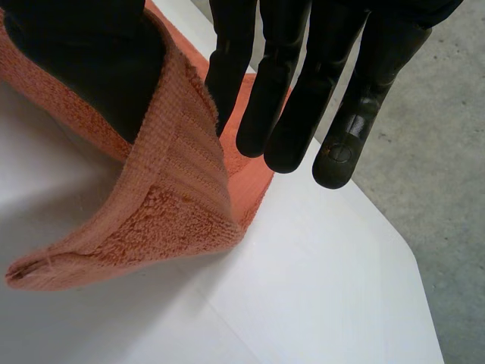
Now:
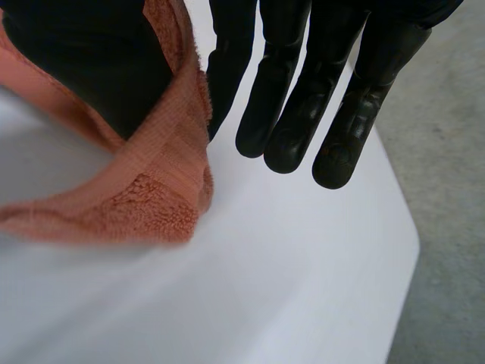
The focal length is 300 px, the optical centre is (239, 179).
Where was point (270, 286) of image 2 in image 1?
[300, 343]
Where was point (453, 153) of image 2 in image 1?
[404, 151]
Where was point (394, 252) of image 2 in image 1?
[397, 264]
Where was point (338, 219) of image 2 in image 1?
[335, 242]
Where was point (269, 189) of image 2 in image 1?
[255, 224]
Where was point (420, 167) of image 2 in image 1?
[381, 174]
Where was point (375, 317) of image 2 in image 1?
[418, 343]
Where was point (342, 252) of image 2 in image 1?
[354, 276]
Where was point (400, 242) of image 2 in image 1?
[396, 252]
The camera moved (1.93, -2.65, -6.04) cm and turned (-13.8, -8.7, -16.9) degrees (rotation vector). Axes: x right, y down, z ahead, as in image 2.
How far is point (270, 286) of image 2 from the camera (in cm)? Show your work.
Same point in image 1: (300, 343)
Lens distortion: small
Without the rotation = (300, 343) rotated by (13.8, 8.7, 16.9) degrees = (303, 279)
Disparity in x = 303 − 270 = 33 px
Pixels from centre = 303 − 239 = 64 px
Depth = (focal length × move right − pixels from centre × move ahead) / disparity = (300 × 1.93 − 64 × (-6.04)) / 33 = (579 − (-386.56)) / 33 = 965.56 / 33 = 29.3 cm
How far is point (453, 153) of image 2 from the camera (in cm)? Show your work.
Same point in image 1: (404, 151)
Lens distortion: small
Without the rotation = (404, 151) rotated by (13.8, 8.7, 16.9) degrees = (489, 134)
Disparity in x = 489 − 453 = 36 px
Pixels from centre = 489 − 239 = 250 px
Depth = (focal length × move right − pixels from centre × move ahead) / disparity = (300 × 1.93 − 250 × (-6.04)) / 36 = (579 − (-1510)) / 36 = 2089 / 36 = 58.0 cm
